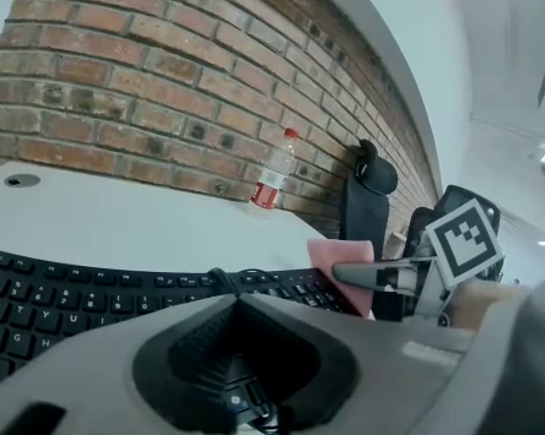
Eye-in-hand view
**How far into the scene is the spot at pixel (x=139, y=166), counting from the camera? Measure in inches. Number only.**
12.9

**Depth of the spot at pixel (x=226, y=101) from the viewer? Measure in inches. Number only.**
14.8

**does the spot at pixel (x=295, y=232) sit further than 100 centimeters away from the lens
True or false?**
False

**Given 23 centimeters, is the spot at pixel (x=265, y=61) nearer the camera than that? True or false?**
False

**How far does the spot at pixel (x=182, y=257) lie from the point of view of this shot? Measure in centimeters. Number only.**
21.2

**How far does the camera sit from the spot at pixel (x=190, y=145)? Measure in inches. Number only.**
14.8

